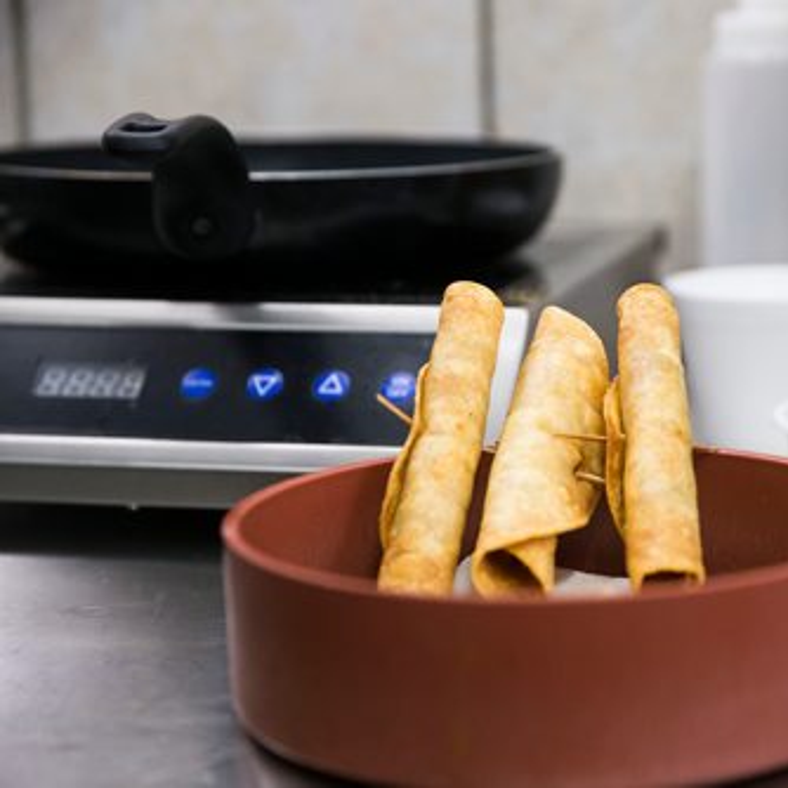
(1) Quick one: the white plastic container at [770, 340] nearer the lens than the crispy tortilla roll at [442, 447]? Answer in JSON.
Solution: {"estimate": false}
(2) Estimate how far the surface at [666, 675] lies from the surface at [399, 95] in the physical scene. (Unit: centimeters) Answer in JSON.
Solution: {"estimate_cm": 78}
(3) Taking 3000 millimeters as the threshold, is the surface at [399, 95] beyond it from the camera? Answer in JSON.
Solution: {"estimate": false}
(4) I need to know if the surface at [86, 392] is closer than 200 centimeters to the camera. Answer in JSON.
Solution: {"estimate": true}
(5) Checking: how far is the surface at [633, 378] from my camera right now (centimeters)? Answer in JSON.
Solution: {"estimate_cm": 106}
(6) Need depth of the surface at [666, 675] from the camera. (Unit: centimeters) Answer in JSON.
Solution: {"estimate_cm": 95}
